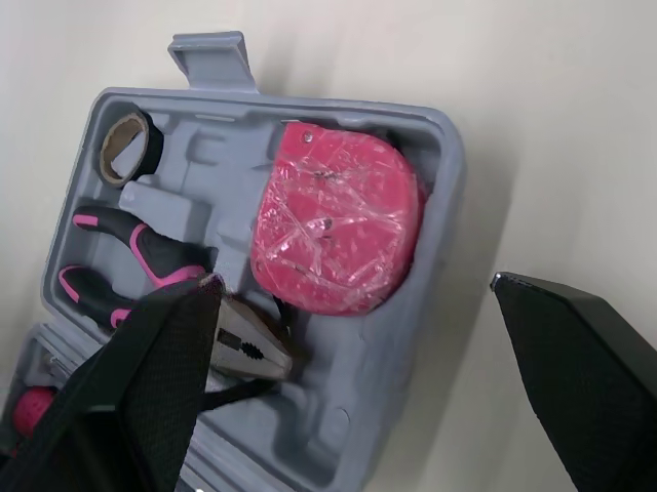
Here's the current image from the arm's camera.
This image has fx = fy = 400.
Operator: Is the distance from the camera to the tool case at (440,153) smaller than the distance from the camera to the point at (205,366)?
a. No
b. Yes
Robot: a
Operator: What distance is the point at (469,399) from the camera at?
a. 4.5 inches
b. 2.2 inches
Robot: a
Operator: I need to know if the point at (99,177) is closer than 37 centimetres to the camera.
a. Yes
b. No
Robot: a
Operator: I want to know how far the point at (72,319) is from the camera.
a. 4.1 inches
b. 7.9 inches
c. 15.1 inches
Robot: b
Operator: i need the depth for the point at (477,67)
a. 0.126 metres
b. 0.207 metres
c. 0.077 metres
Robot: a
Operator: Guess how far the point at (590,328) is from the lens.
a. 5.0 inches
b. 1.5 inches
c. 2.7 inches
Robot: c
